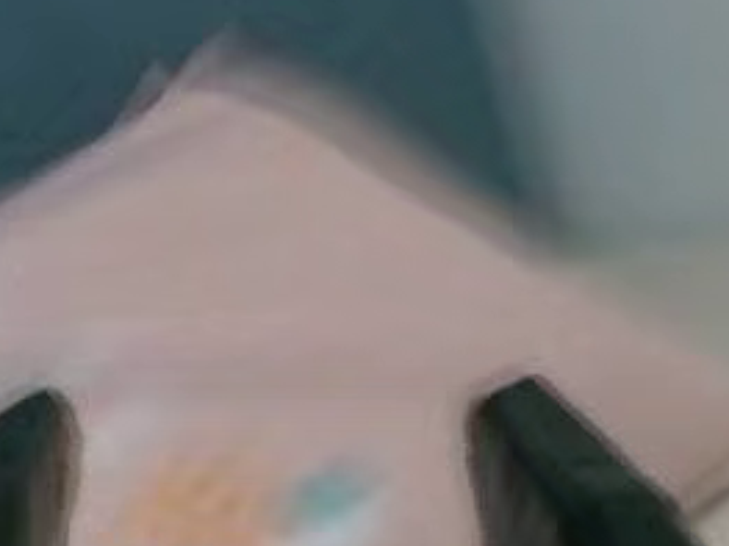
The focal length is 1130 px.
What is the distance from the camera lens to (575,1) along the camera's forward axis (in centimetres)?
88.0

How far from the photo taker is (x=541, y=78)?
91.1 centimetres

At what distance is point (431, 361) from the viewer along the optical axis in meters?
0.45

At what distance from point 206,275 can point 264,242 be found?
0.127 ft

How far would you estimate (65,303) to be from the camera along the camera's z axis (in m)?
0.42

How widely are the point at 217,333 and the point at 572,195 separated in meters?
0.55

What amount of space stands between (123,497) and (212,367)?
0.07 meters

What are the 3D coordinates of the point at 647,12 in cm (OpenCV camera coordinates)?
(19.7, -18.6, 85.5)

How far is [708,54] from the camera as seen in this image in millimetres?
843

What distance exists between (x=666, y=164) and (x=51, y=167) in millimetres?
463

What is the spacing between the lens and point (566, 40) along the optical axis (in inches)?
35.07

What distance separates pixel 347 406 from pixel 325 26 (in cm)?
44.7

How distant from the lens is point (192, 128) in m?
0.59

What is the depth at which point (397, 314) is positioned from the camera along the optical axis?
463mm

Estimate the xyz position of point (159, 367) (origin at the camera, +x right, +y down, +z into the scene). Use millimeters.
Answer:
(-75, 34, 404)

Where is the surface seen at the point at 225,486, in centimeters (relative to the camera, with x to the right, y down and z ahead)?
(-4.6, 7.1, 37.1)

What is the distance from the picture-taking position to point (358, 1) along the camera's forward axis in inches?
32.30
